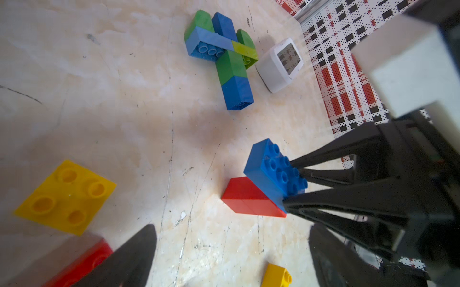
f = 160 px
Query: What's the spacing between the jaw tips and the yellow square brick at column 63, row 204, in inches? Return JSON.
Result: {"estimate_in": 3.9}
